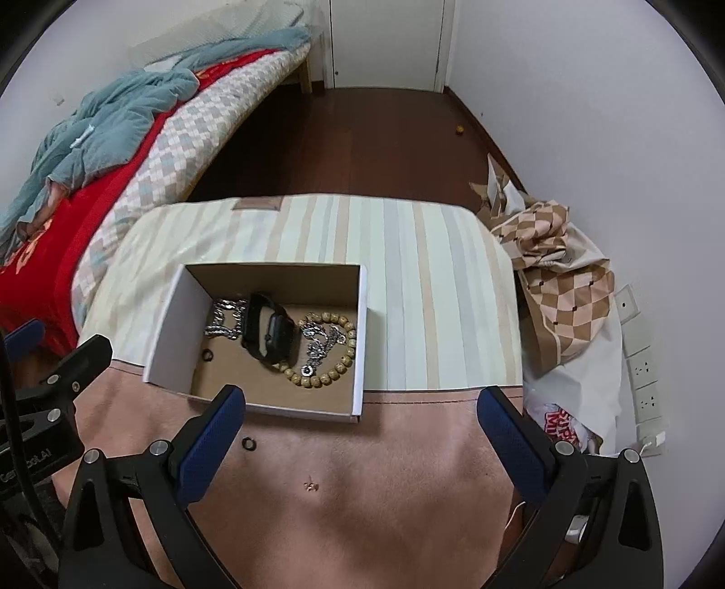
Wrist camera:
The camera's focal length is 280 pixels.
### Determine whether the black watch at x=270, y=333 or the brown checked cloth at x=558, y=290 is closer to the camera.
the black watch

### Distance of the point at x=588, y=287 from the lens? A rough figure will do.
roughly 52 cm

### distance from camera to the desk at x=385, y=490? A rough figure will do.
roughly 21 cm

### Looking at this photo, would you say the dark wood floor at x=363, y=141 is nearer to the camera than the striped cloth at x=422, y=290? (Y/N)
N

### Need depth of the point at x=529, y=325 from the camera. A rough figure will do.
roughly 62 cm

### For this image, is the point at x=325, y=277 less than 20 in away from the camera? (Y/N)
Y

